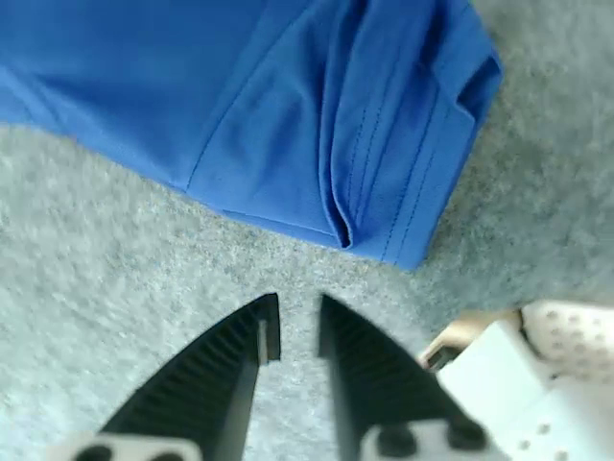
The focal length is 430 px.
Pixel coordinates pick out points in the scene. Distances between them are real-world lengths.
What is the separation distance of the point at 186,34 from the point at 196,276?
106mm

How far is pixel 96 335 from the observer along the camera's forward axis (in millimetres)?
224

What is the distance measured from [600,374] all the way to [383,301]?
109 mm

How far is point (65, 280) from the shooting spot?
0.695 feet

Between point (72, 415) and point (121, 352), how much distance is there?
0.182ft

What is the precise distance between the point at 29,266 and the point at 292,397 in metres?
0.147

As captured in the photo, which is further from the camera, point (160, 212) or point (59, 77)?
point (160, 212)

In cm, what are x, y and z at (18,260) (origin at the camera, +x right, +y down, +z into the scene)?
(-13.7, 1.4, 20.7)

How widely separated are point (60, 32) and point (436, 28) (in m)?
0.142

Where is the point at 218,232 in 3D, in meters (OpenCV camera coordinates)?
(-0.041, 0.001, 0.201)

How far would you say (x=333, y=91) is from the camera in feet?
0.548

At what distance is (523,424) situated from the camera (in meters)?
0.180

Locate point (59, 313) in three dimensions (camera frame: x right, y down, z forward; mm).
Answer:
(-124, 41, 219)

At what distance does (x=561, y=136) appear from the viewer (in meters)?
0.181

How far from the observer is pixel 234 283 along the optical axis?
210 millimetres

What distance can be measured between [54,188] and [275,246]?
0.102m

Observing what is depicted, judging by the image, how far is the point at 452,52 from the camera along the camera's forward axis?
164 mm

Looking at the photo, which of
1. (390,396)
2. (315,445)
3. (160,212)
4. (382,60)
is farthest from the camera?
(315,445)

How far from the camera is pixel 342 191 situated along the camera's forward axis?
0.177 m

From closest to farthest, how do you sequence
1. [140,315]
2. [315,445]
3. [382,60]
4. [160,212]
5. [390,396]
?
[390,396]
[382,60]
[160,212]
[140,315]
[315,445]

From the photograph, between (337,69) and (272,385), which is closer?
(337,69)

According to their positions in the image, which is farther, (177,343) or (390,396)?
(177,343)

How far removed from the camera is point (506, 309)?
0.700 ft
